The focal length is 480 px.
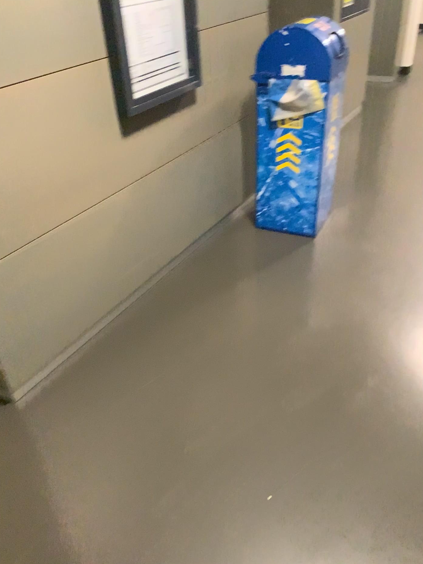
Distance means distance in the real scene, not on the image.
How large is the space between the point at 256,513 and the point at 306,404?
1.51ft

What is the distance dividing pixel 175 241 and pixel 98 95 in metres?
0.93

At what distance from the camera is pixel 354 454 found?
160 centimetres

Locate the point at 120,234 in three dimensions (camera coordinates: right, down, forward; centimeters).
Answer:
(-40, -21, 213)

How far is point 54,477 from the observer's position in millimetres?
1587

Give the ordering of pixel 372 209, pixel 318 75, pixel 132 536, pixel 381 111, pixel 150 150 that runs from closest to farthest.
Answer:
pixel 132 536 < pixel 150 150 < pixel 318 75 < pixel 372 209 < pixel 381 111

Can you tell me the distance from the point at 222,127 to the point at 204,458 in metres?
1.78

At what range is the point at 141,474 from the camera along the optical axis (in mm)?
1578

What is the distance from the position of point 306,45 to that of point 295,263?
41.5 inches

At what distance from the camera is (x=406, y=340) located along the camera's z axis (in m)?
2.02

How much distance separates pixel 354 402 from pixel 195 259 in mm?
1206

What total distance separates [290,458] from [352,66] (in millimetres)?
3749

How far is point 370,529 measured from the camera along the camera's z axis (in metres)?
1.40

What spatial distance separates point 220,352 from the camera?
2029mm

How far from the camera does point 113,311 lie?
7.35 ft

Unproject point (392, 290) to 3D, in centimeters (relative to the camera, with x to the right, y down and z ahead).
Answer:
(87, 4, 231)

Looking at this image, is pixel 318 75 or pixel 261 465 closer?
pixel 261 465

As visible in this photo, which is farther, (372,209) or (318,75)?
(372,209)

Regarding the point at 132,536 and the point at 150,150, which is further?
the point at 150,150

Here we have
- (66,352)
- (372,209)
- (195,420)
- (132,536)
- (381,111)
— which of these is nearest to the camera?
(132,536)

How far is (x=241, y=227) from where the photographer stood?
115 inches

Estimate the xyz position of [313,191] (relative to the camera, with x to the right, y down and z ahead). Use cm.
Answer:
(56, -50, 263)

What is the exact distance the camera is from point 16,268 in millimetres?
1689
